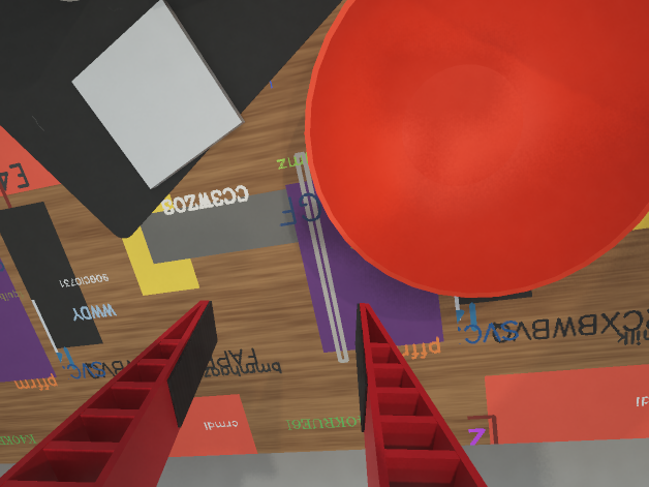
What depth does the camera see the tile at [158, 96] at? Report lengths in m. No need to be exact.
Somewhere near 0.27 m.

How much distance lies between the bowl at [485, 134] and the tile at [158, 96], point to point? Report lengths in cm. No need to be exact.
Best guess: 23 cm.

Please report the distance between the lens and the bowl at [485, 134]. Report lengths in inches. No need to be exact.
Maybe 10 in.

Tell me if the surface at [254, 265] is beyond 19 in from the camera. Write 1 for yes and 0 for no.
0

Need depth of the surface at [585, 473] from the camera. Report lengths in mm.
381 mm, roughly.

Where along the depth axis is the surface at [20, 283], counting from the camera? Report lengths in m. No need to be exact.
Approximately 0.34 m.

